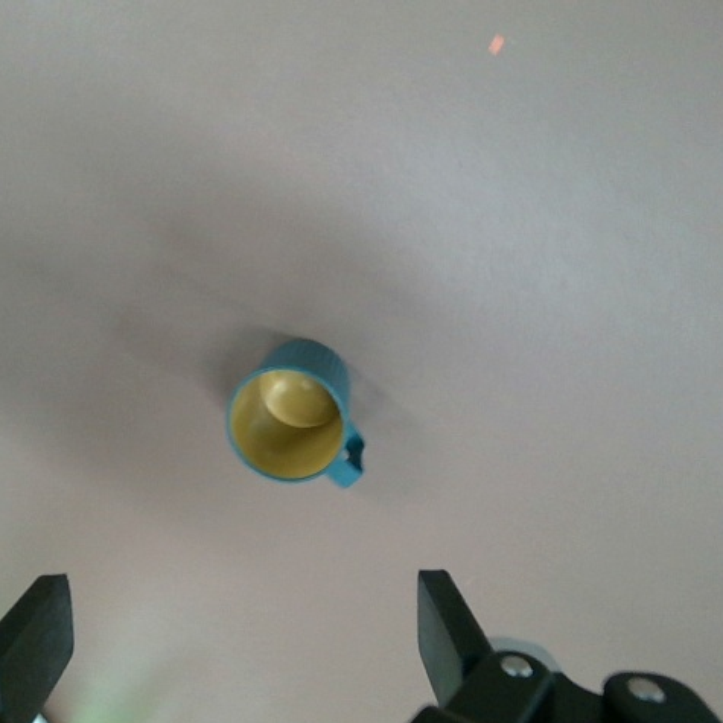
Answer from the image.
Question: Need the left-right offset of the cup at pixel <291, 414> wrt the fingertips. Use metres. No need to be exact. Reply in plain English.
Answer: Compared with the fingertips, the cup at pixel <291, 414> sits off to the side by 0.02 metres right.

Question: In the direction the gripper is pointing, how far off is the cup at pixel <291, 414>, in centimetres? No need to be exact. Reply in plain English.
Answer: Ignoring sideways offset, the cup at pixel <291, 414> is ahead of the fingertips along the gripper's axis by 32 centimetres.

